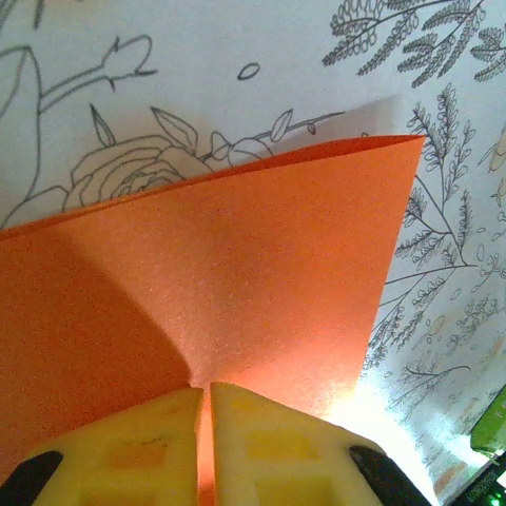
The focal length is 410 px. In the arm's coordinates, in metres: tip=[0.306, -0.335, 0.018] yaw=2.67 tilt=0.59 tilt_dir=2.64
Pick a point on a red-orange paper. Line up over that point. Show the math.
Red-orange paper: at (241, 274)
Going straight down, the gripper lands at: (204, 402)
Offset right in the picture: about 0.007 m
Offset up in the picture: about 0.033 m
Picture right, in the arm's axes = (cos(yaw), sin(yaw)) = (cos(2.67), sin(2.67)) = (-0.891, 0.454)
Picture up, in the arm's axes = (-sin(yaw), cos(yaw)) = (-0.454, -0.891)
Move = offset right * picture right + offset up * picture up = 0.007 * (-0.891, 0.454) + 0.033 * (-0.454, -0.891) = (-0.021, -0.026) m
New position = tip + move = (0.306, -0.335) + (-0.021, -0.026) = (0.285, -0.361) m
Length of the move = sqrt((-0.021)^2 + (-0.026)^2) = 0.033 m
Already lined up (within 0.02 m)? 0.033 >= 0.02, so no
